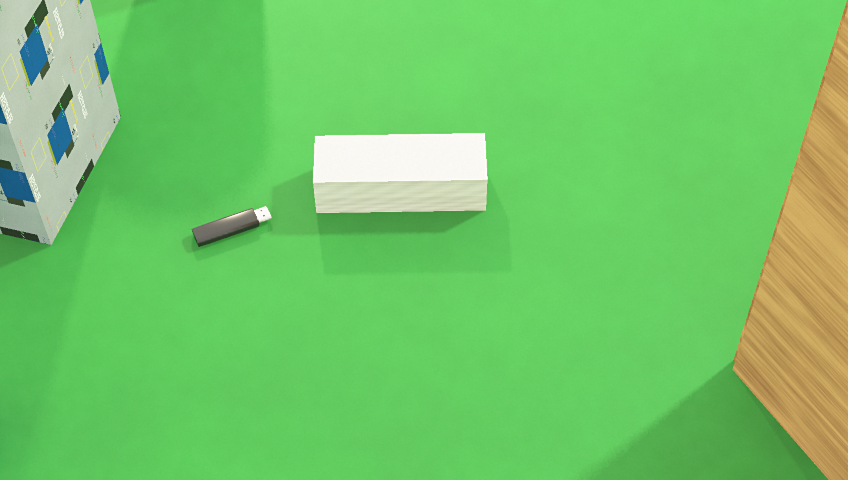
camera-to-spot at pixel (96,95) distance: 722 mm.
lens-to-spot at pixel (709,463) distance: 631 mm.
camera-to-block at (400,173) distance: 703 mm.
